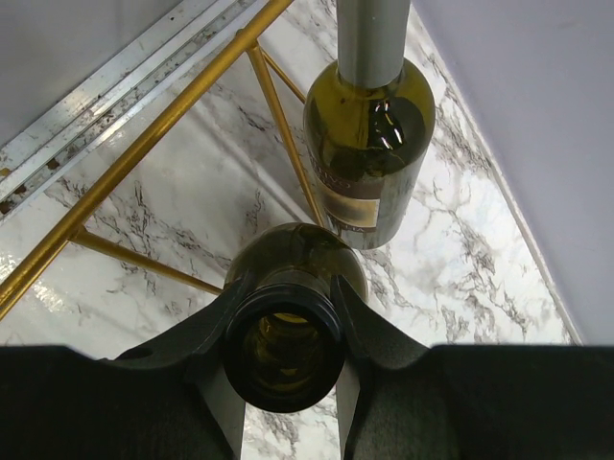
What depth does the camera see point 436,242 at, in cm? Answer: 46.6
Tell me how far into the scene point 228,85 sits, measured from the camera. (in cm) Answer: 32.2
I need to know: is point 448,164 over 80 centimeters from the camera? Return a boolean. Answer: false
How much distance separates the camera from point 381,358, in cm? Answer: 6.8
